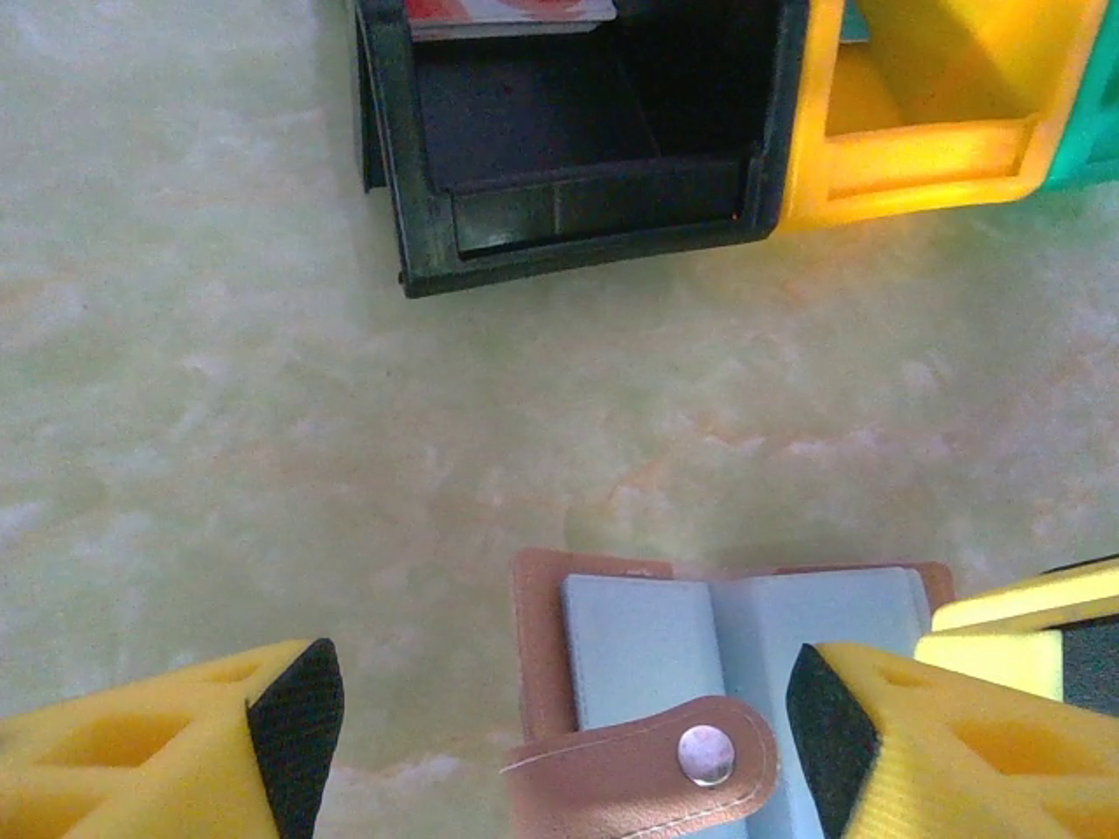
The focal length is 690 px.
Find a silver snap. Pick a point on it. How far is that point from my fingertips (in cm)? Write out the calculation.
Where the fingertips would meet: pixel (567, 633), depth ≈ 9.5 cm
Silver snap: pixel (708, 754), depth ≈ 12.8 cm
Ahead = object depth − fingertip depth = 12.8 − 9.5 = 3.3 cm
Right of the fingertips ≈ 2.7 cm
Down from the fingertips ≈ 3.3 cm
Distance = √(ahead² + right² + down²) = √(3.3² + 2.7² + 3.3²) = 5.4 cm
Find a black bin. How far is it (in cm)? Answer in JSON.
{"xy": [595, 194], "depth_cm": 19.3}
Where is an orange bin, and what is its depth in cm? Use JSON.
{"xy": [910, 158], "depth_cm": 22.8}
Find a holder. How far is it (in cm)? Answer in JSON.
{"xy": [743, 626], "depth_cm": 19.1}
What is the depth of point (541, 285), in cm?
22.7
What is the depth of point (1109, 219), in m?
0.309
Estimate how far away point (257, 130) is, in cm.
22.3
